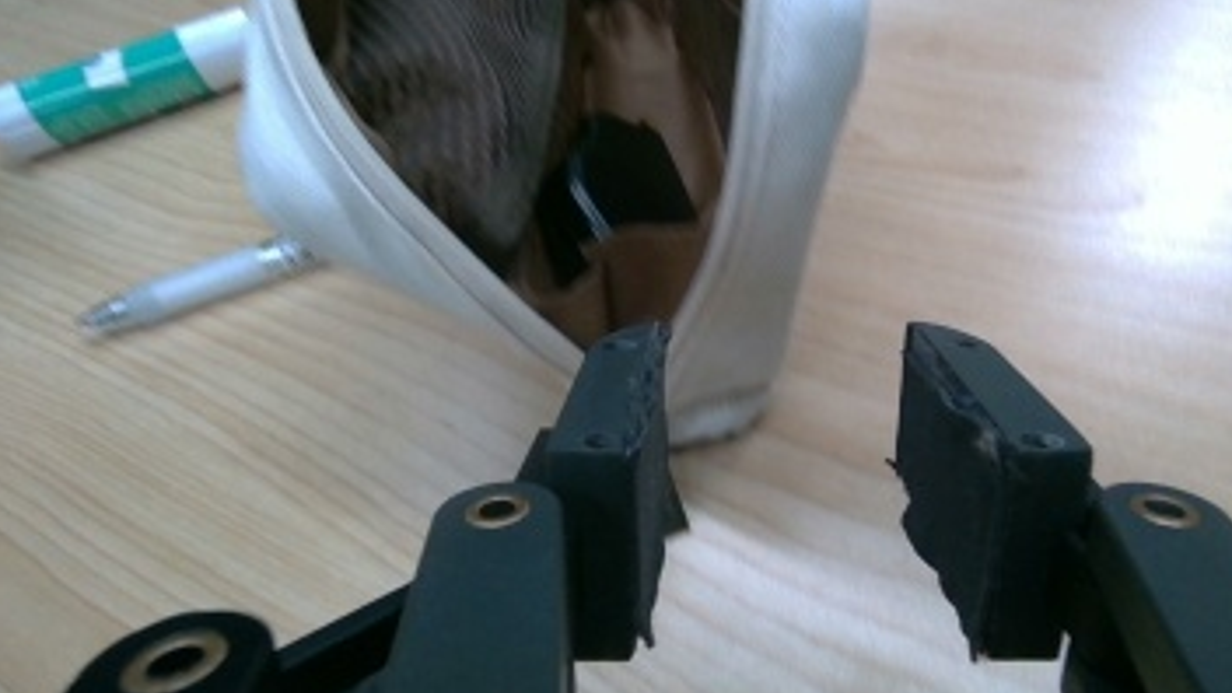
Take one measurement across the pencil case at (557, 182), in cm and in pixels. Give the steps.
Real span ≈ 9.6 cm
Edges: (246, 182), (824, 182)
Apparent span = 824 − 246 = 578 px
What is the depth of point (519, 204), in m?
0.147
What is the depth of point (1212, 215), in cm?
20.5
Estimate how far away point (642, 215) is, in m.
0.183
